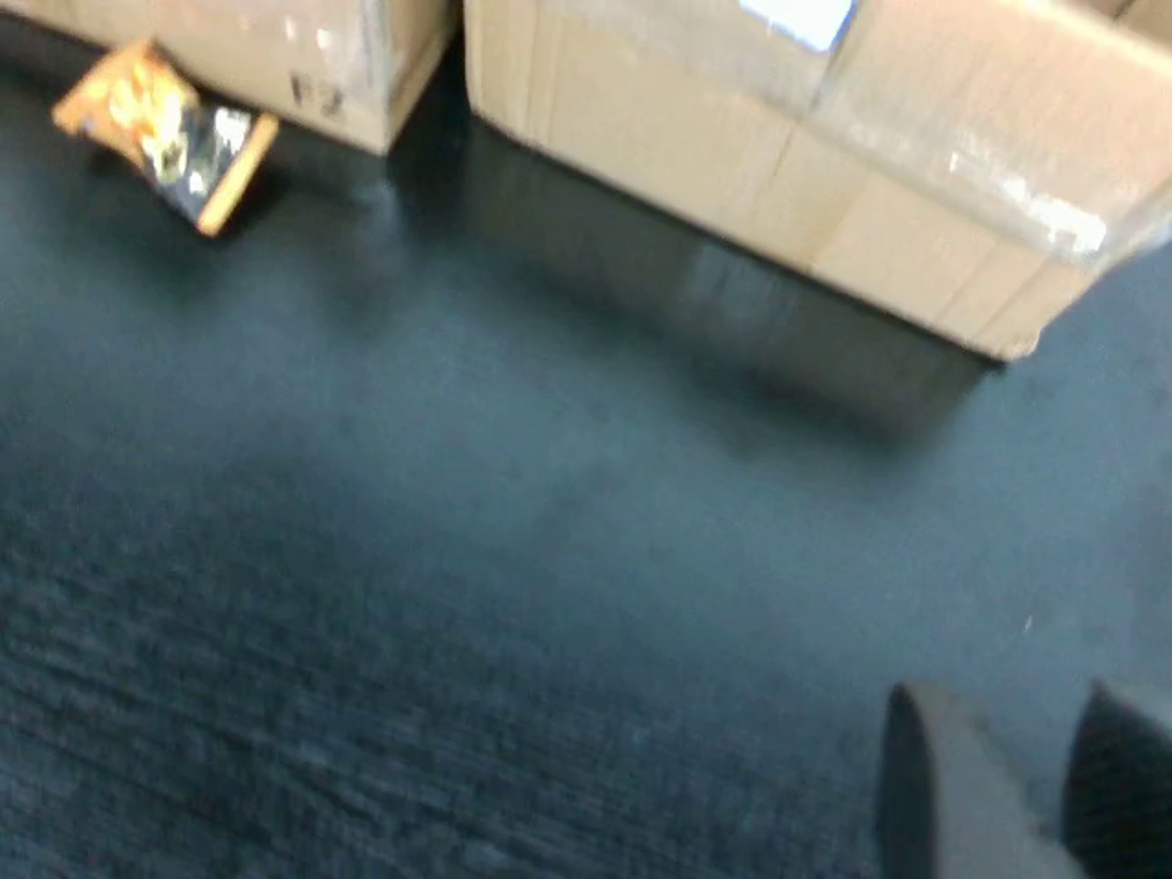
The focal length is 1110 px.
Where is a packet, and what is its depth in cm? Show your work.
Position in the image: (196, 151)
Opposite edges: (86, 77), (247, 181)
Size in pixels = √((247 - 86)² + (181 - 77)²) = 192 px
Actual size ≈ 8.2 cm
Distance from the camera = focal length · actual size / size in pixels = 1110 · 8.2 / 192 = 47.4 cm
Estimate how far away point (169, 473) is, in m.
0.450
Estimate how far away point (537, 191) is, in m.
0.527
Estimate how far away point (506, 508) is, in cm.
46.6
